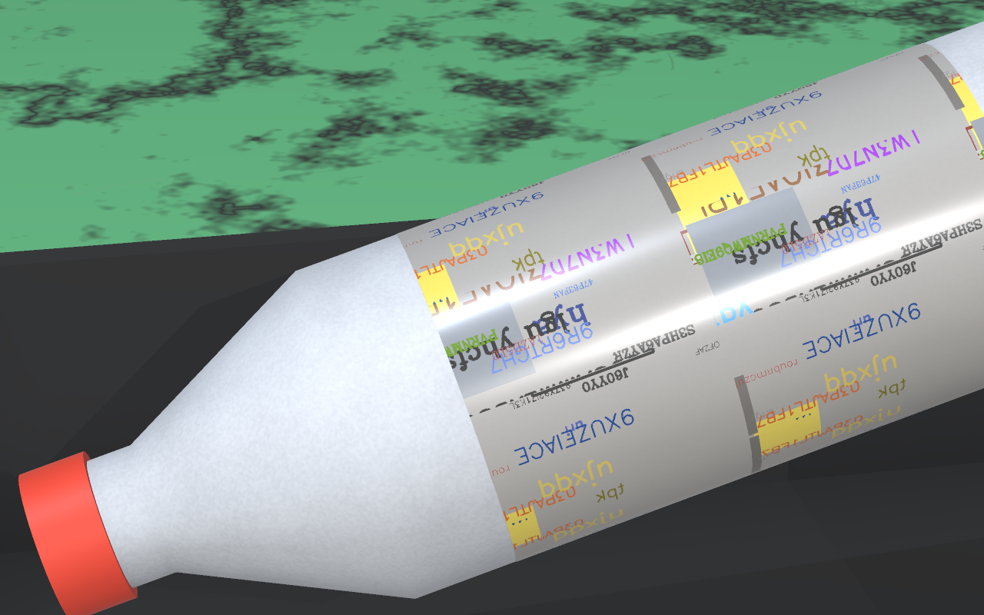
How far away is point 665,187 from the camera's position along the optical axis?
0.523 m

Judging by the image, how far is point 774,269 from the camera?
515mm

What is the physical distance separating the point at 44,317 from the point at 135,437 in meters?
0.037

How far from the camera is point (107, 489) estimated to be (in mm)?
529

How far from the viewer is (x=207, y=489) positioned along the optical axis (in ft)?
1.714

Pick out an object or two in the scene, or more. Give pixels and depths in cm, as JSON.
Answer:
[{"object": "bottle", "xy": [565, 353], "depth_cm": 51.2}]

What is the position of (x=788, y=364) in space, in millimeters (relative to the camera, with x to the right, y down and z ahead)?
(55, 11, 518)

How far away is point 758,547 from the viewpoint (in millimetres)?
652

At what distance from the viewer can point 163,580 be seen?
0.643m

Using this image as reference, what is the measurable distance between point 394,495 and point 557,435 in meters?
0.032

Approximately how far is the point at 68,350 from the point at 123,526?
0.120m

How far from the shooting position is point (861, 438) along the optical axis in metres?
0.683

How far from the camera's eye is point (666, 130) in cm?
93.8

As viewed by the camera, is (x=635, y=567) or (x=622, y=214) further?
(x=635, y=567)

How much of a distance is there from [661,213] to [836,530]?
163 mm

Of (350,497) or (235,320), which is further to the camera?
(235,320)

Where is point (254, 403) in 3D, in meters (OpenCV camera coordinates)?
(-0.044, 0.018, 0.519)

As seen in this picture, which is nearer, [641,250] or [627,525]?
[641,250]
